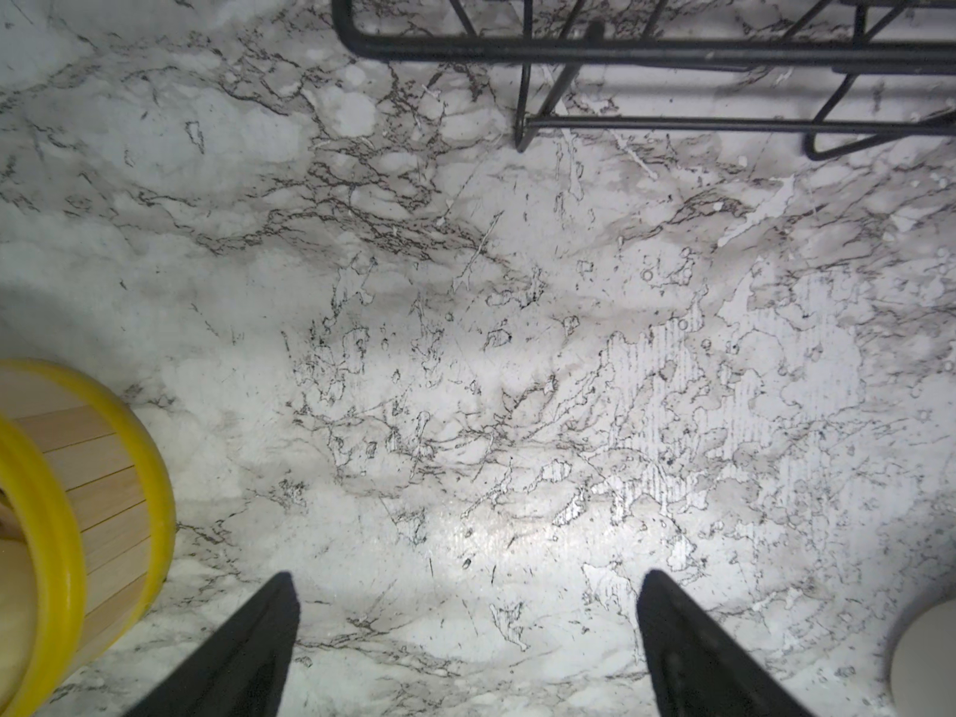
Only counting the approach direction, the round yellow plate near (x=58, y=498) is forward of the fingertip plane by 6.6cm.
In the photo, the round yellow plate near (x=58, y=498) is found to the left of the gripper.
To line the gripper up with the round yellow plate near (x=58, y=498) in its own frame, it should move 17.0cm left and 3.5cm down.
